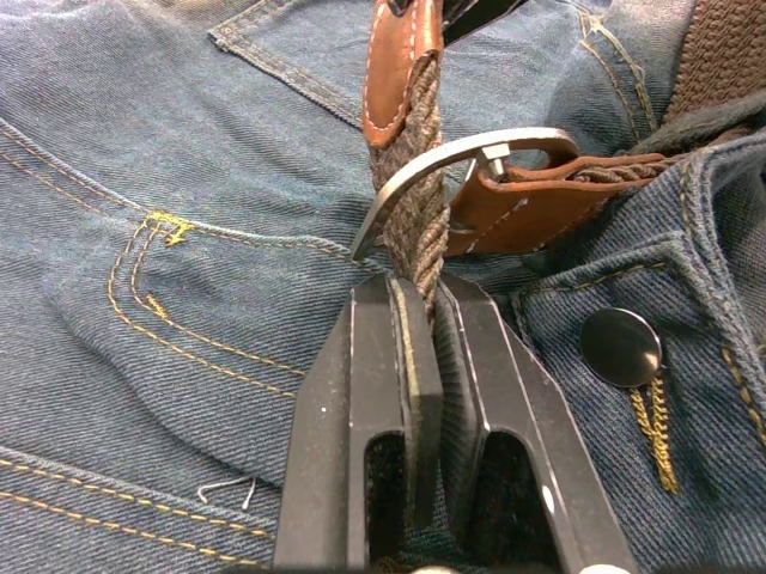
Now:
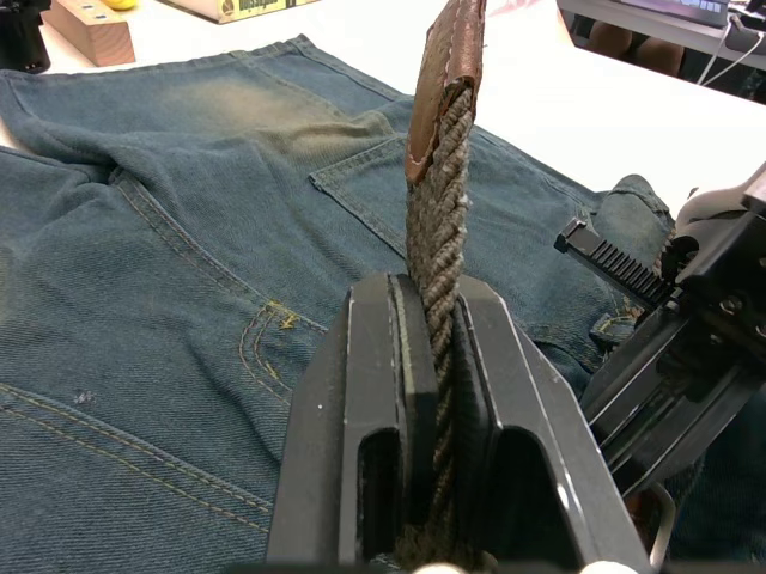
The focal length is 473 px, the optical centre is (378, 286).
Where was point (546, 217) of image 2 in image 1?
[541, 34]
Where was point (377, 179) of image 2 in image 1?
[304, 25]
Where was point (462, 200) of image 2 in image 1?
moved
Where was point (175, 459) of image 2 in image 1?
[29, 458]
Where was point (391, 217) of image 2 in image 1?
[327, 70]
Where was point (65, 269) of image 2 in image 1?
out of view
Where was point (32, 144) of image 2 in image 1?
out of view
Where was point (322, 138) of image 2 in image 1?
out of view
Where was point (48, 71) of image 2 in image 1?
out of view
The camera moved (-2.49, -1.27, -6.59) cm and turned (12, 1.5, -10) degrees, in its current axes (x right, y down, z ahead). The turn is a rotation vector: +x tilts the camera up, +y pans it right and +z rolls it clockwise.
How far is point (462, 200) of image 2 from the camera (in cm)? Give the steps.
Match in image 1: it moved, so can't triangulate
Estimated depth ≈ 7.3 cm
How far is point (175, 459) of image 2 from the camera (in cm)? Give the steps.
Match in image 1: (29, 458)
Lens distortion: small
With the camera's turn undone = (29, 458) rotated by (-12, -1.5, 10) degrees = (-61, 511)
Shift in x = -61 - 175 = -236 px
Pixels from centre = -61 - 378 = -439 px
Depth = (focal length × move right - pixels from centre × move ahead) / shift = (473 × (-2.49) - (-439) × (-6.59)) / (-236) = (-1177.77 - 2893.01) / (-236) = -4070.78 / (-236) = 17.2 cm
